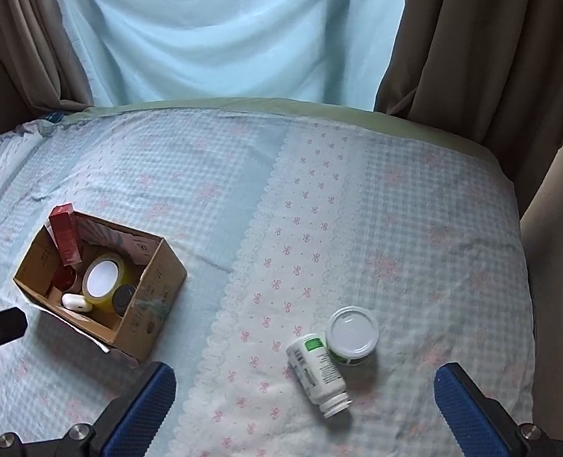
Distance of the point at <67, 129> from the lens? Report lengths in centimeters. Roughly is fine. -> 89
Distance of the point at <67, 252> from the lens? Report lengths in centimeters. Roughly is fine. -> 46
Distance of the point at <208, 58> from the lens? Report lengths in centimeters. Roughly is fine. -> 94
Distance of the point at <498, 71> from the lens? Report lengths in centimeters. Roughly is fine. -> 50
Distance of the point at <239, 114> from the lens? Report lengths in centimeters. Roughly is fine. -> 74
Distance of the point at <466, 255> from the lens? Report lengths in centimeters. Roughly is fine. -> 45
